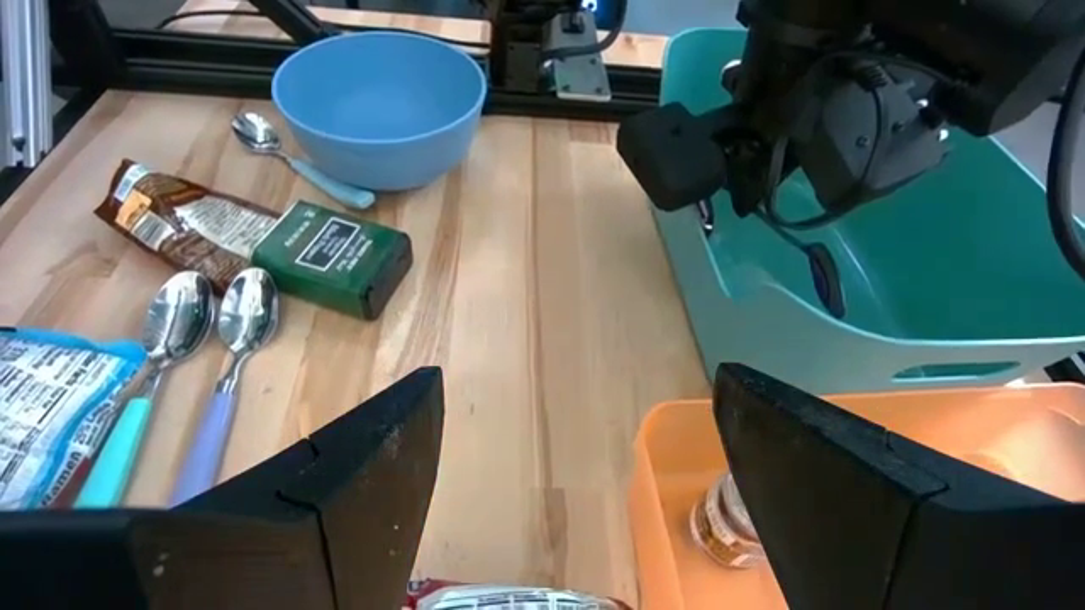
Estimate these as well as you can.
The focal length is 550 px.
From the gripper camera's point of view, where exactly is the small jar? Please answer with x, y, z in cm using the axes x right, y down, z forward.

(8.5, 10.5, 25.6)

Taking the camera as the origin, where is the green packet? Express it as x, y, z in cm along x right, y down, z forward.

(-12.6, -2.6, 34.3)

